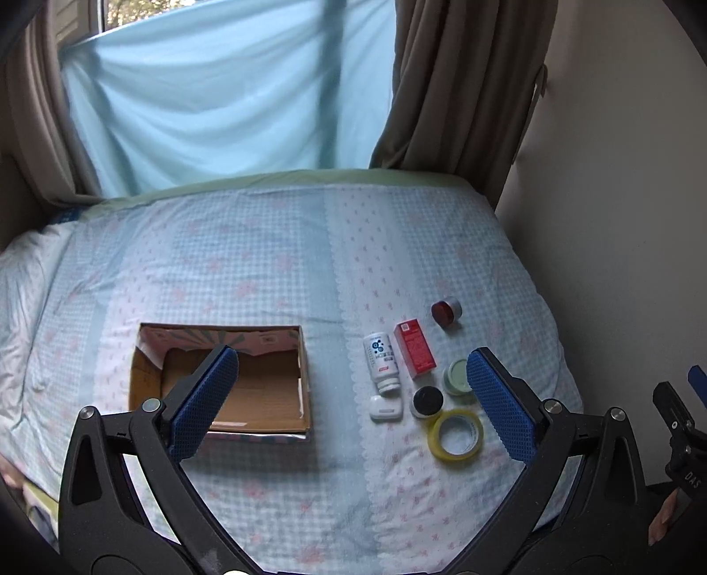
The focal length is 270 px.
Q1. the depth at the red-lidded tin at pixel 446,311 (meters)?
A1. About 0.513 meters.

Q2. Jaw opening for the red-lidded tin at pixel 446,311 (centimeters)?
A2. Maybe 6.2 centimeters.

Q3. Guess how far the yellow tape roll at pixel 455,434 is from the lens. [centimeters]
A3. About 41.1 centimeters from the camera.

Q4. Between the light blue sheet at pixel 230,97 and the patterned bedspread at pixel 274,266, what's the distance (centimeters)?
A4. Straight line: 64.5 centimeters.

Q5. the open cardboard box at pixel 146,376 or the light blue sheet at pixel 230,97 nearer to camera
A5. The open cardboard box is in front.

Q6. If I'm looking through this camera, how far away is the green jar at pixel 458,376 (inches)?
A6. Approximately 17.5 inches.

